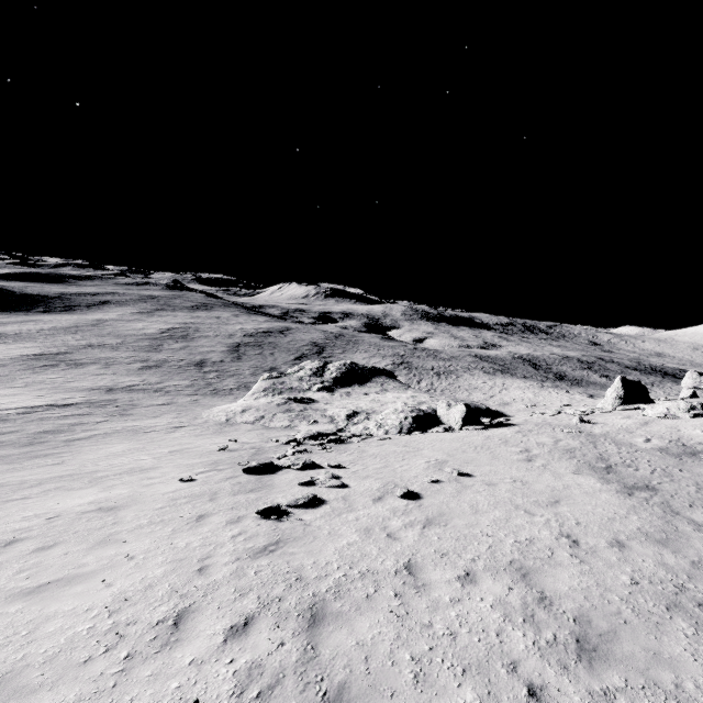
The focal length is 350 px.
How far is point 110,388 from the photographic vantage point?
3900 cm

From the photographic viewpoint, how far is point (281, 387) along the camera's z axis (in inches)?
1642

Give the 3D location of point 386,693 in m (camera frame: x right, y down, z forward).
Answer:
(0.43, 4.24, 4.36)

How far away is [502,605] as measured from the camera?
597cm

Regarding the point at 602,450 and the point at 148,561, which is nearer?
the point at 148,561

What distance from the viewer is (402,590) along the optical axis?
6.34m

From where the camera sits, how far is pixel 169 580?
6.69 meters

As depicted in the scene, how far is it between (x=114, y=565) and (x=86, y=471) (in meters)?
9.15

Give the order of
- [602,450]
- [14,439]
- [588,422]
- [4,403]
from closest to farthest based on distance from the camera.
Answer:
[602,450]
[14,439]
[588,422]
[4,403]

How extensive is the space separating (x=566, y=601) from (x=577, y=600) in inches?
8.4

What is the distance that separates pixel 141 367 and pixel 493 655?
57559 millimetres

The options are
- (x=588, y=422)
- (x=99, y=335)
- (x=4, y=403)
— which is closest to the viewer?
(x=588, y=422)

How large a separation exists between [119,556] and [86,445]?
571 inches

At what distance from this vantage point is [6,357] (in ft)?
170

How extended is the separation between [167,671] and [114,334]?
279 feet

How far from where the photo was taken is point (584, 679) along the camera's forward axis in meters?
4.61

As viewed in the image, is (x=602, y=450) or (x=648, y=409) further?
(x=648, y=409)

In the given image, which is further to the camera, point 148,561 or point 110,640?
point 148,561

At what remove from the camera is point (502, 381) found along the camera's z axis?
207ft

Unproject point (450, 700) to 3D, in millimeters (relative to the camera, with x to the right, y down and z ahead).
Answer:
(1215, 4263, 4297)

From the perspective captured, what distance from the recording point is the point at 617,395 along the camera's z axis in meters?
27.5

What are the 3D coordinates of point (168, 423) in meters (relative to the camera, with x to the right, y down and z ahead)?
(-13.59, 5.35, 26.12)

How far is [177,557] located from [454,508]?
23.2 feet
